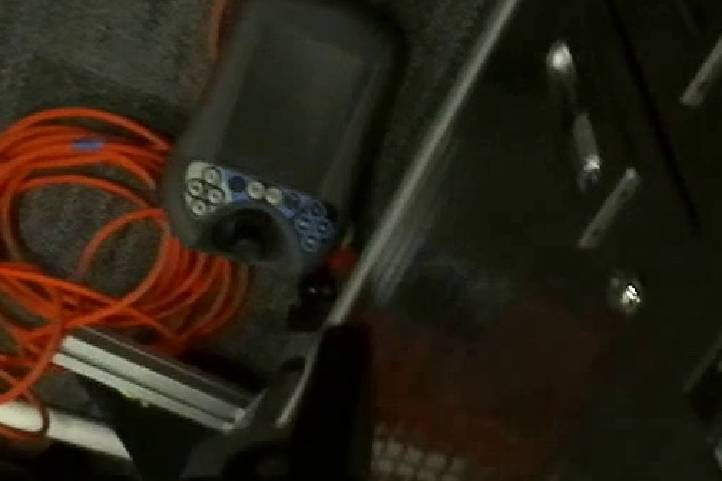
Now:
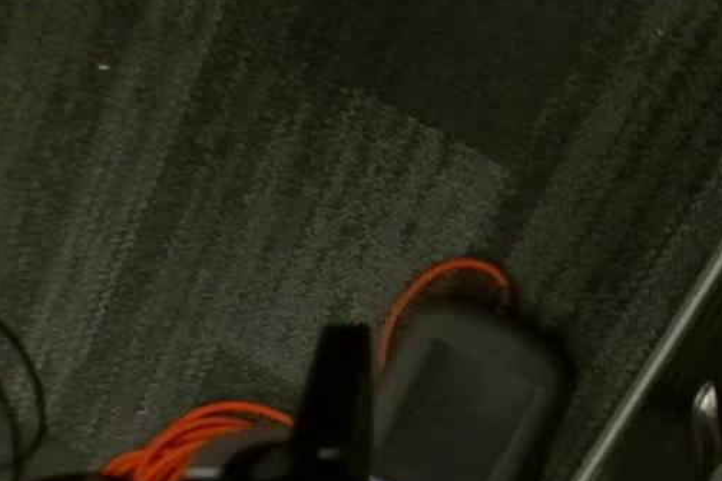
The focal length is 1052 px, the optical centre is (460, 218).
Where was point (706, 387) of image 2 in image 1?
[558, 45]
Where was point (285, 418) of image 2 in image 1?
[118, 119]
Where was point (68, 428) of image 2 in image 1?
out of view
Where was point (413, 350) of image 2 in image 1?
[245, 39]
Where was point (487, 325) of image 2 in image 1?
[319, 6]
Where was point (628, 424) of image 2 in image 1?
[473, 89]
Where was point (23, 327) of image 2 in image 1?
out of view
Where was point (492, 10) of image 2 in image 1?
out of view
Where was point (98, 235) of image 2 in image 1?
out of view
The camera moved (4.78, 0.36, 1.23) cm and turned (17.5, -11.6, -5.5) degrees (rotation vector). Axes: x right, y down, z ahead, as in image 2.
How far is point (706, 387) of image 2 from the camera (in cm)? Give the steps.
In image 1: (558, 45)
Lens distortion: small
Without the rotation = (558, 45) rotated by (-17.5, 11.6, 5.5) degrees = (782, 390)
Shift in x = 782 - 706 = 76 px
Pixels from centre = 782 - 460 = 322 px
Depth = (focal length · move right - pixels from centre · move ahead) / shift = (1052 · 4.78 - 322 · 1.23) / 76 = (5028.56 - 396.06) / 76 = 4632.5 / 76 = 61.0 cm
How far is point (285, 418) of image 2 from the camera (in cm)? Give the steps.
In image 1: (118, 119)
Lens distortion: small
Without the rotation = (118, 119) rotated by (-17.5, 11.6, 5.5) degrees = (335, 420)
Shift in x = 335 - 285 = 50 px
Pixels from centre = 335 - 460 = -125 px
Depth = (focal length · move right - pixels from centre · move ahead) / shift = (1052 · 4.78 - (-125) · 1.23) / 50 = (5028.56 - (-153.75)) / 50 = 5182.31 / 50 = 103.6 cm
